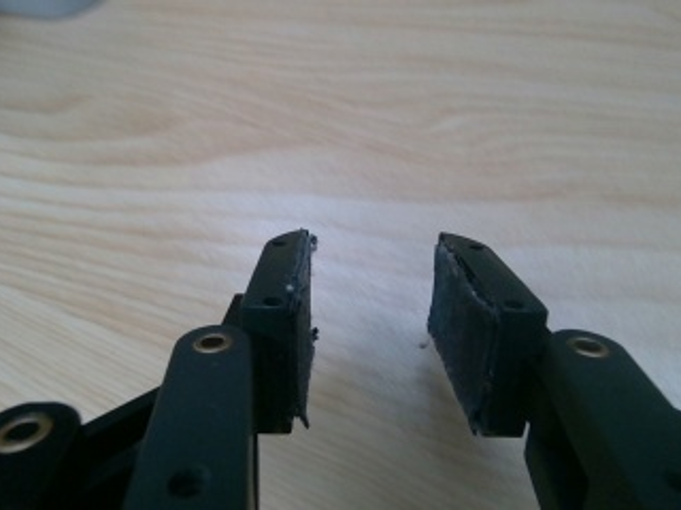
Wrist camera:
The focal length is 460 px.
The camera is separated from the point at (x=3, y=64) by 21.8 cm.
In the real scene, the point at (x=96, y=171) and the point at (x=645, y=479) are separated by 18.2 cm, point to point.
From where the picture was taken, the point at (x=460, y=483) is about 10.3 cm away.
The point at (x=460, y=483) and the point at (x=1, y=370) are 13.1 cm apart.
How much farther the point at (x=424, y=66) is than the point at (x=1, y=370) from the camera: 4.0 cm.
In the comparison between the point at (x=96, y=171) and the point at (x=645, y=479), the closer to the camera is the point at (x=645, y=479).
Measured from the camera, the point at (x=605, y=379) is 6.3 cm away.
